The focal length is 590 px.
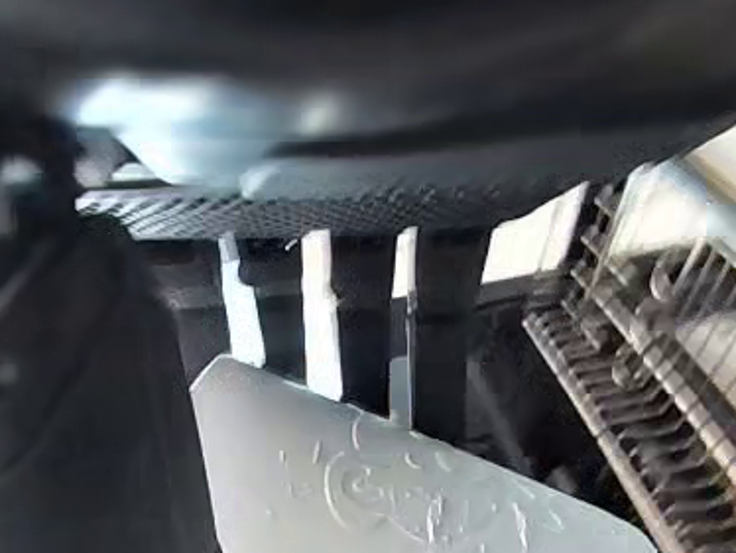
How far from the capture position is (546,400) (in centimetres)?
63.2

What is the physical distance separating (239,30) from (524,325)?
0.671 meters

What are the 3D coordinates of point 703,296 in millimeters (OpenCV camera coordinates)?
(309, 20, 575)

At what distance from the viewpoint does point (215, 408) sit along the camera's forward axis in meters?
0.096

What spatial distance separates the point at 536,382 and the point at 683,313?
0.507 ft

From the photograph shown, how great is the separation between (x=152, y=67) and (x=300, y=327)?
0.105 meters

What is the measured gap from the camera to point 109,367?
5.0 centimetres

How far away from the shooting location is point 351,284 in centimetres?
13.8

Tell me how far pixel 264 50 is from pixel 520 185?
0.107ft

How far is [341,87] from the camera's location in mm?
54

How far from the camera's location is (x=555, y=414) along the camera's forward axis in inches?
24.43

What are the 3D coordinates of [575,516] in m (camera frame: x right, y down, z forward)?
(0.035, 0.040, 0.099)

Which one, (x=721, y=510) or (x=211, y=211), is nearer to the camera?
(x=211, y=211)

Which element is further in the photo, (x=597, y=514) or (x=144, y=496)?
(x=597, y=514)

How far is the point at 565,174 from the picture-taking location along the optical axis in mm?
67

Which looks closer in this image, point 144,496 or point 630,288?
point 144,496

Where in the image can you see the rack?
(723, 475)

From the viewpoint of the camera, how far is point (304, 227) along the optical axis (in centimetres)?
8.0
